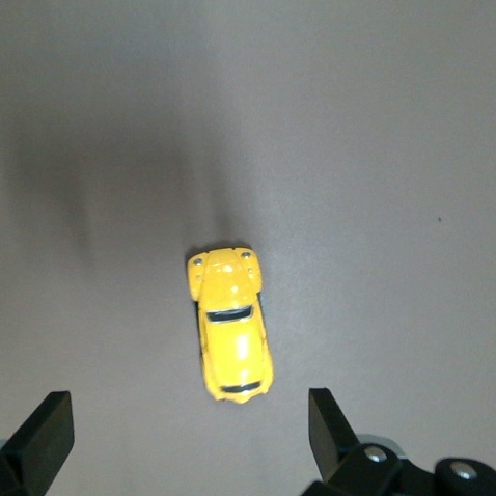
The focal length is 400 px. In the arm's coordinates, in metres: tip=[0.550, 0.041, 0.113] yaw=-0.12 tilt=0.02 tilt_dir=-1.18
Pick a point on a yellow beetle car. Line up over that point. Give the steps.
Yellow beetle car: at (223, 275)
Going straight down, the gripper lands at: (197, 334)
Gap right in the image: about 0.016 m
Gap up in the image: about 0.037 m
Image right, in the arm's axes = (cos(yaw), sin(yaw)) = (cos(-0.12), sin(-0.12)) = (0.993, -0.120)
Image up, in the arm's axes = (-sin(yaw), cos(yaw)) = (0.120, 0.993)
Move = gap right * image right + gap up * image up = 0.016 * (0.993, -0.120) + 0.037 * (0.120, 0.993) = (0.020, 0.035) m
Goal = tip + move = (0.550, 0.041) + (0.020, 0.035) = (0.570, 0.076) m
Distance to move = sqrt(0.020^2 + 0.035^2) = 0.040 m
Lined up before moving (within 0.02 m)? 0.040 >= 0.02, so no
